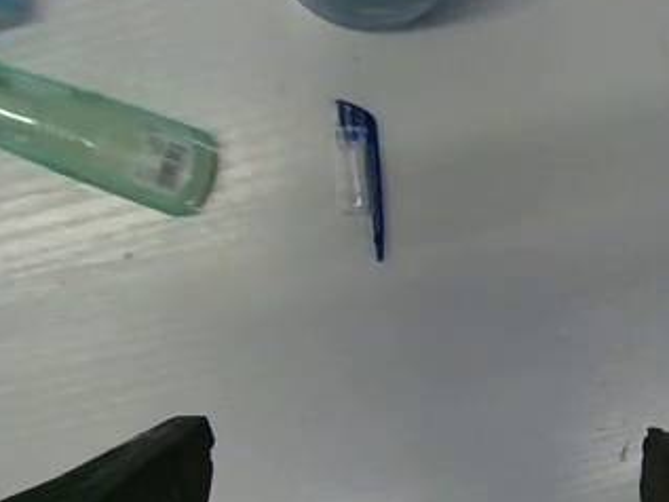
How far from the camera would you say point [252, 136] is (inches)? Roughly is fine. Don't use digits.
eleven inches

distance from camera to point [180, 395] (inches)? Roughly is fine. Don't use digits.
eleven inches

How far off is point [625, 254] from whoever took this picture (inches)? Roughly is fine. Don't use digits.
eleven inches

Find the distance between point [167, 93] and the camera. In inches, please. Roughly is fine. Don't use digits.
ten inches

